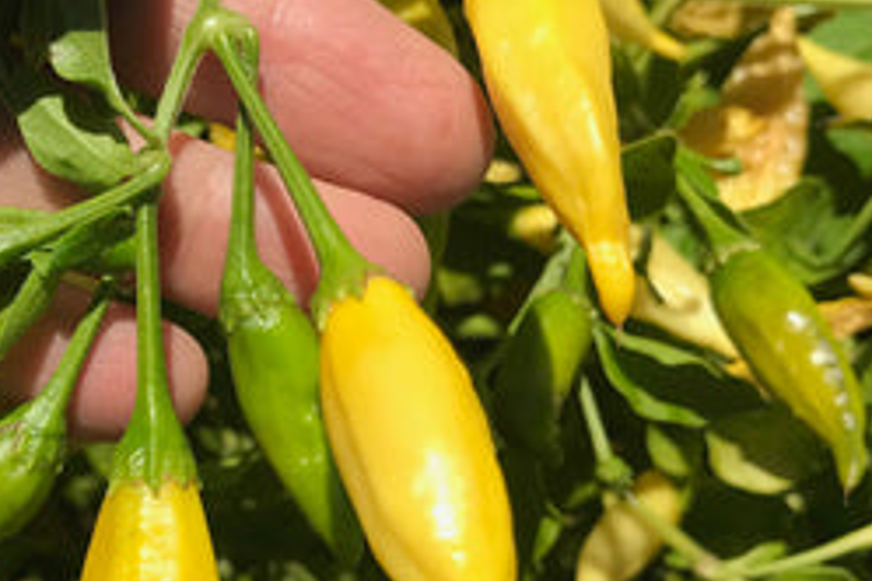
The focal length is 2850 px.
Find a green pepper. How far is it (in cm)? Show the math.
Pixel: (278, 369)
Edge pixels: (236, 127), (344, 561)
Apparent span = sqrt((344 - 236)^2 + (561 - 127)^2) = 447 px
True span: about 4.2 cm
Depth = focal length * true span / apparent span = 2850 * 4.2 / 447 = 26.8 cm
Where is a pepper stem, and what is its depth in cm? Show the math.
Pixel: (295, 183)
Edge pixels: (222, 22), (348, 295)
Apparent span = sqrt((348 - 222)^2 + (295 - 22)^2) = 301 px
True span: about 2.8 cm
Depth = focal length * true span / apparent span = 2850 * 2.8 / 301 = 26.5 cm
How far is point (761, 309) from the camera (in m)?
0.29
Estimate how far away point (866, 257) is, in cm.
33.8
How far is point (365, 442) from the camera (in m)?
0.25
